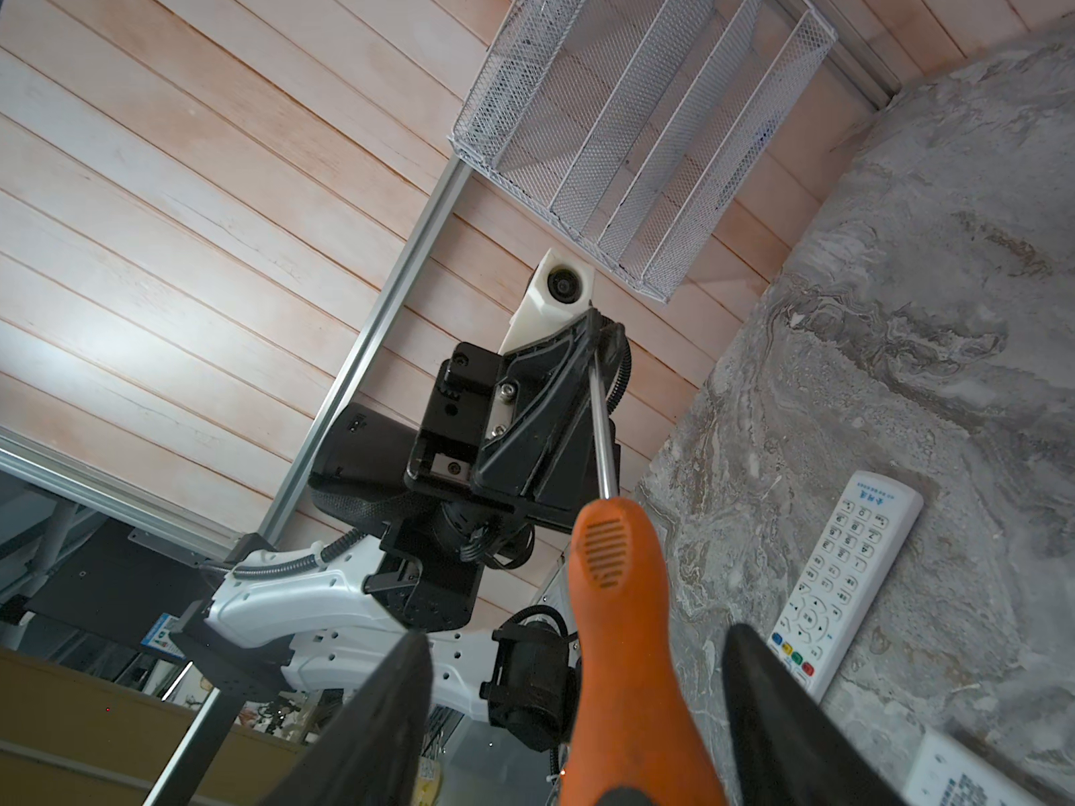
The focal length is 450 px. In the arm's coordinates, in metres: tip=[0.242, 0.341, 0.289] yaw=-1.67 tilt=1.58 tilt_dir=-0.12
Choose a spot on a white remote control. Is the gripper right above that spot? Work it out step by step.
White remote control: pixel (863, 535)
Where the gripper would land: below the image
Gap right in the image ~ 0.009 m
Gap up in the image ~ 0.181 m
Image right, in the arm's axes = (cos(yaw), sin(yaw)) = (cos(-1.67), sin(-1.67)) = (-0.099, -0.995)
Image up, in the arm's axes = (-sin(yaw), cos(yaw)) = (0.995, -0.099)
Move = gap right * image right + gap up * image up = 0.009 * (-0.099, -0.995) + 0.181 * (0.995, -0.099) = (0.179, -0.027) m
Target = tip + move = (0.242, 0.341) + (0.179, -0.027) = (0.421, 0.314) m
Distance to move = sqrt(0.179**2 + (-0.027)**2) = 0.181 m
Lined up (within 0.02 m)? 0.181 >= 0.02, so no
